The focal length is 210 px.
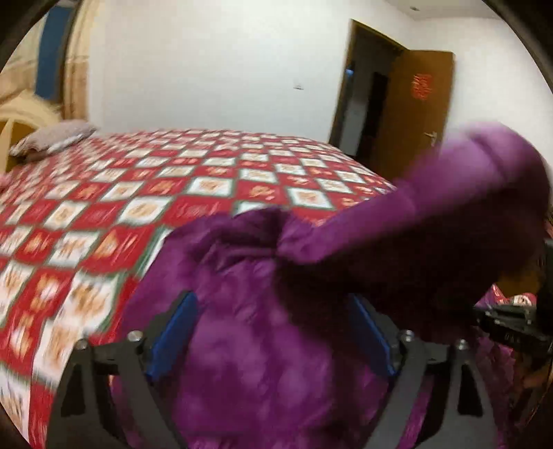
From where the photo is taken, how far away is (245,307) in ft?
0.464

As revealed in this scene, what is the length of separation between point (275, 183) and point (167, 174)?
9.38 inches

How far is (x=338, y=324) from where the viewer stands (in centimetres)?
13.1

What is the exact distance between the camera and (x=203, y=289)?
146 mm

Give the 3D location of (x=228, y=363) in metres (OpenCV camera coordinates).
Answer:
(-0.025, 0.074, 0.104)

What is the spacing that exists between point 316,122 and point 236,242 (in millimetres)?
2179

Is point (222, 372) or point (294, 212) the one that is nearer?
point (222, 372)

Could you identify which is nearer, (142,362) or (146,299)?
(142,362)

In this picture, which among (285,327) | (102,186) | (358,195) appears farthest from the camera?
(358,195)

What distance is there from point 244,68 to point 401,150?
1.900 metres

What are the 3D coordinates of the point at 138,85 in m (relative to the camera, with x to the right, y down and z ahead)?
(-1.179, -1.331, 1.259)

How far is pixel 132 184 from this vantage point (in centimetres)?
36.2

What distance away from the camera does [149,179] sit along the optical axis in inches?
15.20

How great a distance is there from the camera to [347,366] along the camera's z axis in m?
0.111

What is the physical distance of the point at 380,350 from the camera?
0.214ft

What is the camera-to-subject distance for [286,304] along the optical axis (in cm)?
14.6

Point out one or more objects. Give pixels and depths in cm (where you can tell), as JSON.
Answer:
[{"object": "pillow", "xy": [55, 138]}, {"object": "purple puffer jacket", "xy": [263, 345], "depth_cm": 11.9}, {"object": "brown door", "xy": [415, 104], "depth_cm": 159.8}]

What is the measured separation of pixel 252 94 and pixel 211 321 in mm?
2045
